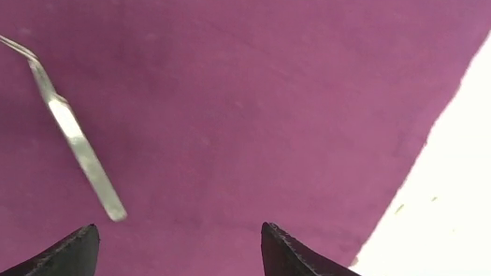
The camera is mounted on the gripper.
Is the gripper lined up with the cloth at (249,83) to within 0.02 meters? Write 1 for yes and 0 for no.
0
I'm aiming for the thin metal instrument at (58,105): left or right from here?
From what I can see, left.
Would moving the gripper 0.2 meters in its pointing direction leave it still before the thin metal instrument at (58,105)? Write 1 for yes and 0 for no.
0
